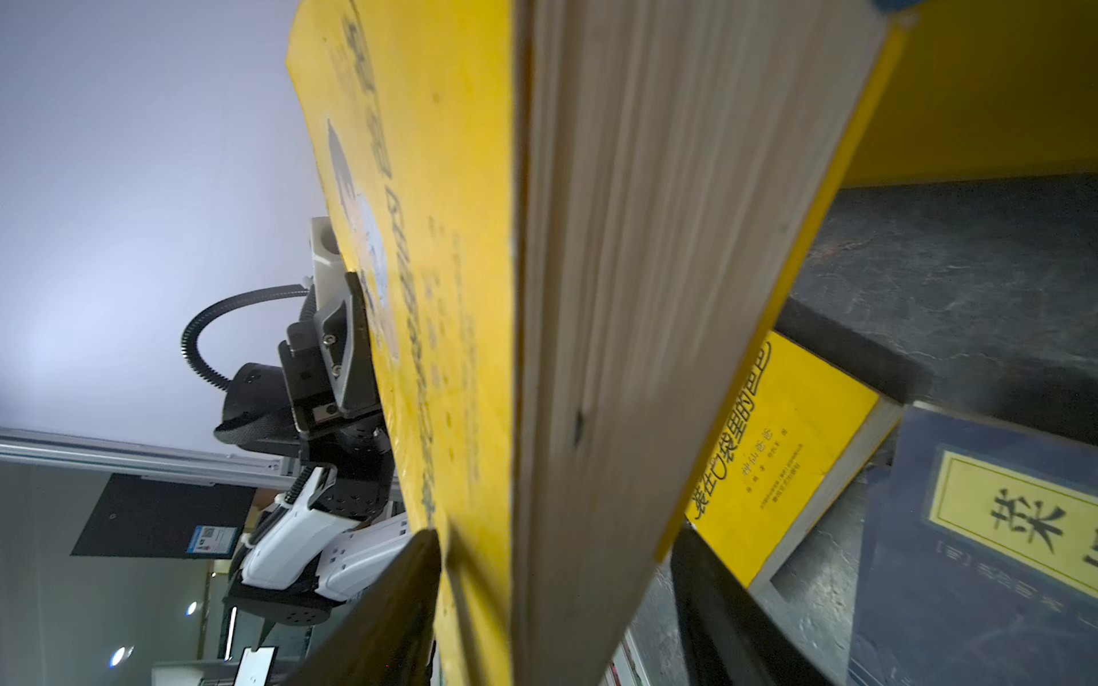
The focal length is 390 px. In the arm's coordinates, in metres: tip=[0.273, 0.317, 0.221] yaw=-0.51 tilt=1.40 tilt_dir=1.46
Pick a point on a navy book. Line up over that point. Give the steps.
Navy book: pixel (978, 573)
Where the gripper would land: (550, 550)
Offset right in the image: about 0.008 m
Offset up in the image: about 0.004 m
Image right, in the arm's axes = (cos(yaw), sin(yaw)) = (cos(-0.51), sin(-0.51)) = (0.873, -0.488)
Image up, in the arm's axes = (-sin(yaw), cos(yaw)) = (0.488, 0.873)
Move = offset right * image right + offset up * image up = 0.008 * (0.873, -0.488) + 0.004 * (0.488, 0.873) = (0.009, 0.000) m
New position = tip + move = (0.273, 0.317) + (0.009, 0.000) = (0.282, 0.317) m
Distance to move = sqrt(0.009^2 + 0.000^2) = 0.009 m
Lined up already (within 0.02 m)? 0.009 < 0.02, so yes
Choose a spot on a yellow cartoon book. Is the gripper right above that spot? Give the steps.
Yellow cartoon book: pixel (810, 422)
Where the gripper would land: (550, 550)
Offset right in the image: about -0.030 m (as if seen from straight overhead; perspective puts the point's pixel right of the landing spot)
Offset up in the image: about 0.081 m
Image right, in the arm's axes = (cos(yaw), sin(yaw)) = (cos(-0.51), sin(-0.51)) = (0.873, -0.488)
Image up, in the arm's axes = (-sin(yaw), cos(yaw)) = (0.488, 0.873)
Move = offset right * image right + offset up * image up = -0.030 * (0.873, -0.488) + 0.081 * (0.488, 0.873) = (0.013, 0.085) m
New position = tip + move = (0.273, 0.317) + (0.013, 0.085) = (0.286, 0.402) m
Distance to move = sqrt(0.013^2 + 0.085^2) = 0.086 m
Lined up (within 0.02 m)? 0.086 >= 0.02, so no
